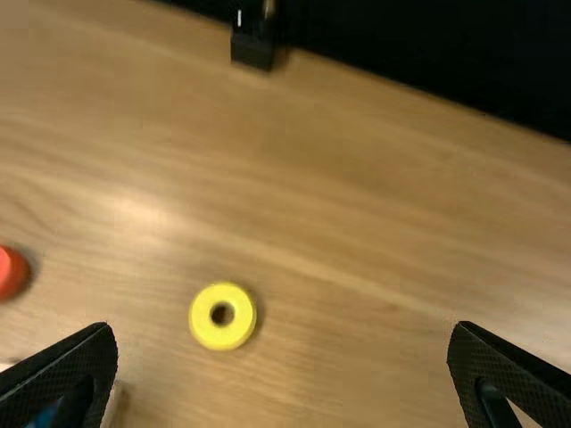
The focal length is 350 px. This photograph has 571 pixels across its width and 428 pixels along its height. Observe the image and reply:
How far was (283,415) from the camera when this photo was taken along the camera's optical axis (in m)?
0.24

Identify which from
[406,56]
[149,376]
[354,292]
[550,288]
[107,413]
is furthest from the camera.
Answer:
[406,56]

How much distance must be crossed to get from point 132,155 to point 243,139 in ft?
0.33

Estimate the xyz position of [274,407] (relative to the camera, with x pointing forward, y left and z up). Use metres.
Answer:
(0.244, 0.004, -0.137)

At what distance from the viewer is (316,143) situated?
340 mm

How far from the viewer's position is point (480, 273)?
1.002 feet

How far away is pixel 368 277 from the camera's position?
11.46 inches

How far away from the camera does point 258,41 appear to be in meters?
0.34

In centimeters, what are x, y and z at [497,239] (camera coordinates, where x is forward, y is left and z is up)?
(32.2, -20.4, -2.2)

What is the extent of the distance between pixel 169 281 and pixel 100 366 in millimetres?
187

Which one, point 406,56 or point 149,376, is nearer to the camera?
point 149,376

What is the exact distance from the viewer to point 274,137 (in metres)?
0.34

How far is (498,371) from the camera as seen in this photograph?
73 millimetres

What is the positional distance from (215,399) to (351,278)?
0.455 feet

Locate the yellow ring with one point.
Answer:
(203, 317)

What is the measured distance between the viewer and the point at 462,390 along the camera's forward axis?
0.287 feet

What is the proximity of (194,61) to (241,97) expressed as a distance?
6.8 centimetres

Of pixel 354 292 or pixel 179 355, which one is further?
pixel 354 292
